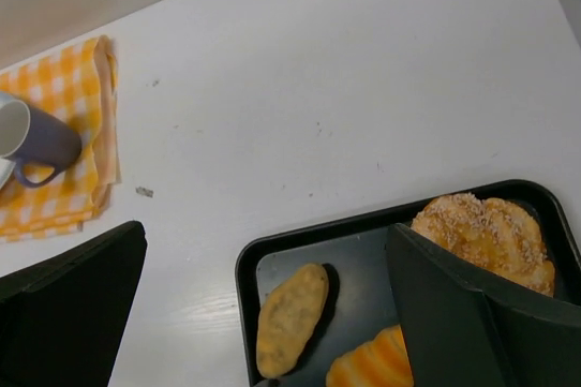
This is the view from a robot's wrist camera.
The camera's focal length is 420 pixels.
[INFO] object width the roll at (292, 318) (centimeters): 6
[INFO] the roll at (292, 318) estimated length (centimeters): 13
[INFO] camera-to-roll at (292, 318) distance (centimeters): 44
